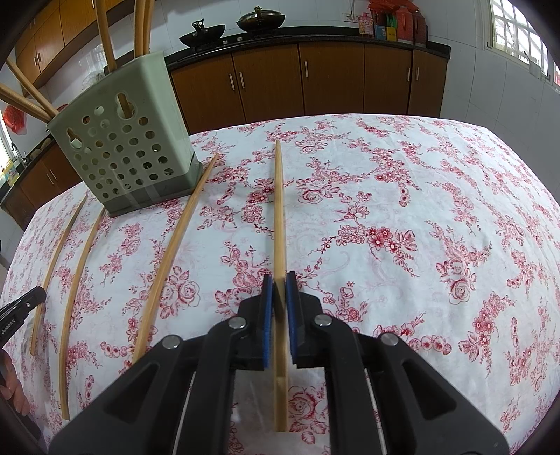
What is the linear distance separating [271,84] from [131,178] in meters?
1.21

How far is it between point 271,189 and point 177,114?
0.12m

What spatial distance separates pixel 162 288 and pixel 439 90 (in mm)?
1963

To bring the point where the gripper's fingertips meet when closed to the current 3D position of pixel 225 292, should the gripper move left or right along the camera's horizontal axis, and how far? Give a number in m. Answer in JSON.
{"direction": "left", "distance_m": 0.036}

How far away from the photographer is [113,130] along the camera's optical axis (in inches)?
5.18

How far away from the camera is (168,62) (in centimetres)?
115.7

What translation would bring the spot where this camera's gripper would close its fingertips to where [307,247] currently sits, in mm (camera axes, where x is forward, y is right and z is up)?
(19, 19, 23)

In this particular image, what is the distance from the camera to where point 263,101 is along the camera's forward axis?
115.5 cm

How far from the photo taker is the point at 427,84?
40.38 inches

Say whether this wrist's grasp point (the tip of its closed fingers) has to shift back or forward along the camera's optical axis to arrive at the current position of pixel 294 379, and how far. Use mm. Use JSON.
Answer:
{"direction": "back", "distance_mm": 35}

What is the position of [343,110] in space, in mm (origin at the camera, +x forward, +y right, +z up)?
(1241, 431, 788)

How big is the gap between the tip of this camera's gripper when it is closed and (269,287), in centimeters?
2.3

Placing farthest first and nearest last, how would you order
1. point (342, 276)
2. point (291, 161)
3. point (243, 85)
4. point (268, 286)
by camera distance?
1. point (243, 85)
2. point (291, 161)
3. point (342, 276)
4. point (268, 286)

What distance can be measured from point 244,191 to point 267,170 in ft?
0.12

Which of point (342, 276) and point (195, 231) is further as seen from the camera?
point (195, 231)

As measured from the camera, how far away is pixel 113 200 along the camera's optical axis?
0.621 feet

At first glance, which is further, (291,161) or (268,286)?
(291,161)

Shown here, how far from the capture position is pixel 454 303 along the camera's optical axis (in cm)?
10.2

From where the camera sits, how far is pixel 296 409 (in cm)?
8.3

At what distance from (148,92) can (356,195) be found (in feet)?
0.64

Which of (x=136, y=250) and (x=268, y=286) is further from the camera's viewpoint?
(x=136, y=250)

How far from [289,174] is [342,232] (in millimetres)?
85

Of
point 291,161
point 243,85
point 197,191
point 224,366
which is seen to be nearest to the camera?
point 224,366

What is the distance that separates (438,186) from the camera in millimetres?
175

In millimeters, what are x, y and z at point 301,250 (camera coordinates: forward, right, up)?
(147, 15, -15)

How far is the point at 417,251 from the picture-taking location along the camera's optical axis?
13.3 cm

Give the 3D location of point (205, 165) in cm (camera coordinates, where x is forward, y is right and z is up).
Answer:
(23.8, -8.7, 7.5)
